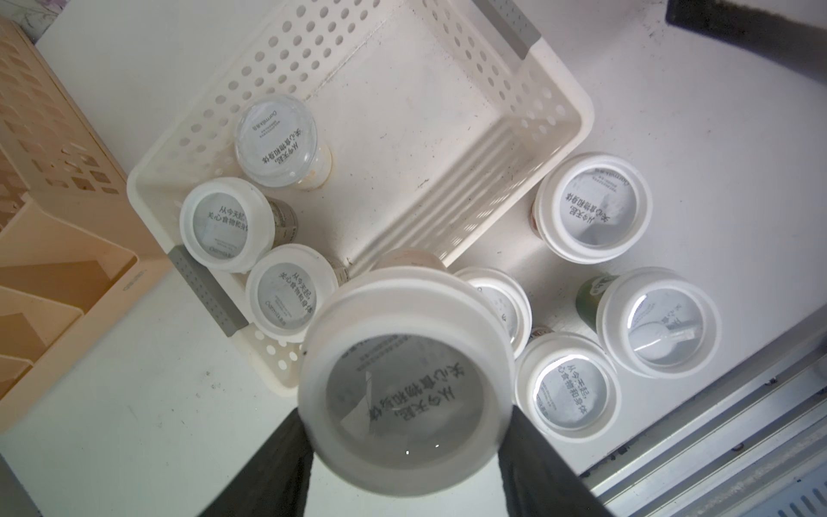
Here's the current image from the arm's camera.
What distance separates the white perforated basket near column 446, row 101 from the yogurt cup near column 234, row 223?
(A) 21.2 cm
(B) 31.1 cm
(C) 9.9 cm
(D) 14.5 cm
A
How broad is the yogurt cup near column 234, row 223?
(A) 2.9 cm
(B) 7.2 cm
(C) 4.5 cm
B
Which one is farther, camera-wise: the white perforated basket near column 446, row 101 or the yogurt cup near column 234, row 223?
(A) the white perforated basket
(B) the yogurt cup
A
